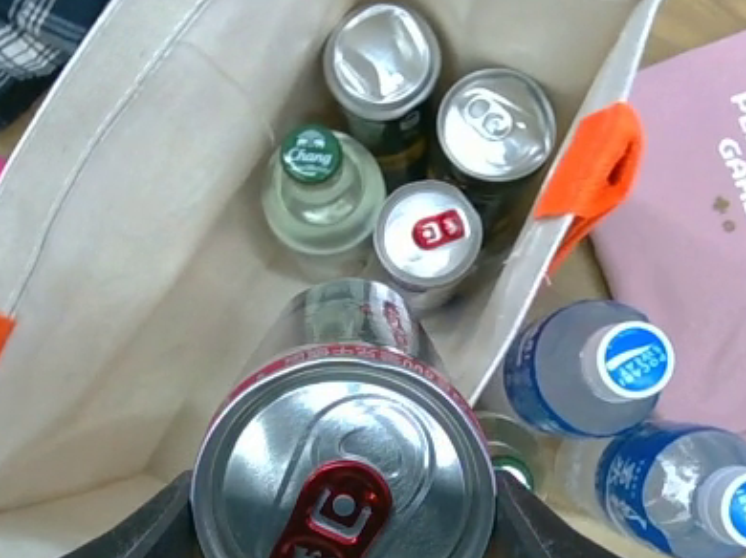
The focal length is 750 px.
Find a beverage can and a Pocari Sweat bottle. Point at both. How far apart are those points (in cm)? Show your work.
Beverage can: pixel (345, 484), depth ≈ 12.4 cm
Pocari Sweat bottle: pixel (689, 490), depth ≈ 31.3 cm
Difference in the image plane ≈ 13.8 cm
Depth difference = 31.3 − 12.4 = 18.9 cm
Distance = √(difference in the image plane² + depth difference²) = √(13.8² + 18.9²) = 23.4 cm
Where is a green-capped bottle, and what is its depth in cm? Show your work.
Location: (324, 192)
Opposite edges: (264, 188), (375, 218)
Apparent size = √((375 − 264)² + (218 − 188)²) = 115 px
True size ≈ 5.7 cm
Distance from the camera = focal length × true size ÷ apparent size = 750 × 5.7 ÷ 115 = 37.2 cm
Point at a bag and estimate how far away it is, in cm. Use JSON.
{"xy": [115, 283], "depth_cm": 31.7}
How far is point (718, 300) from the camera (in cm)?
46.7
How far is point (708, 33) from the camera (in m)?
0.496
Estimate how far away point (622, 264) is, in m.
0.471
